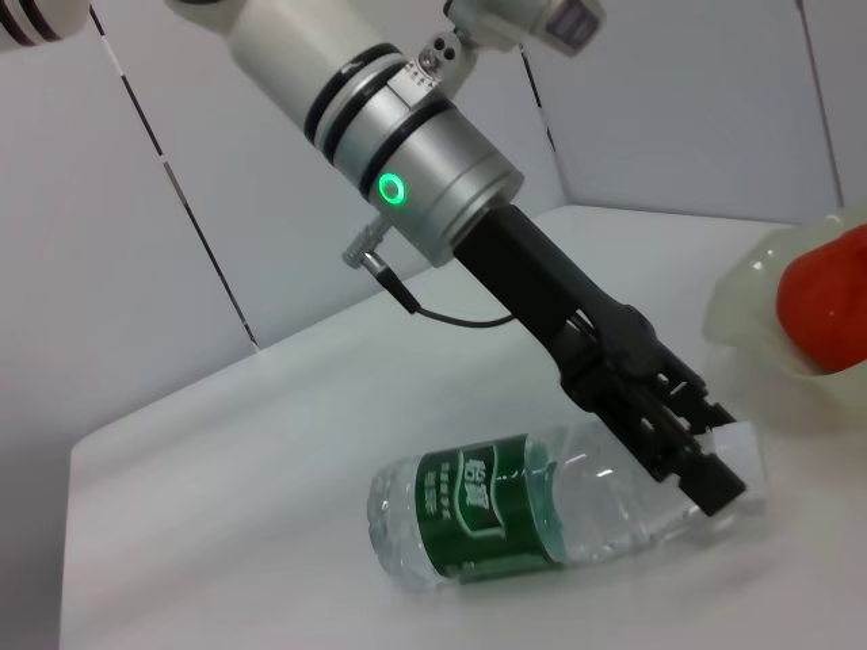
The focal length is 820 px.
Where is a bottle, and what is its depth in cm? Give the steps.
Pixel: (558, 497)
Opposite edges: (520, 436), (545, 566)
Size in pixels = √((545 − 520)² + (566 − 436)²) = 132 px
True size ≈ 6.0 cm
Depth = focal length × true size ÷ size in pixels = 820 × 6.0 ÷ 132 = 37.3 cm
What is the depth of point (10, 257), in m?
0.768
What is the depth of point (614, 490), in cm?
36.5
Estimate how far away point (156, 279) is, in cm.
82.6
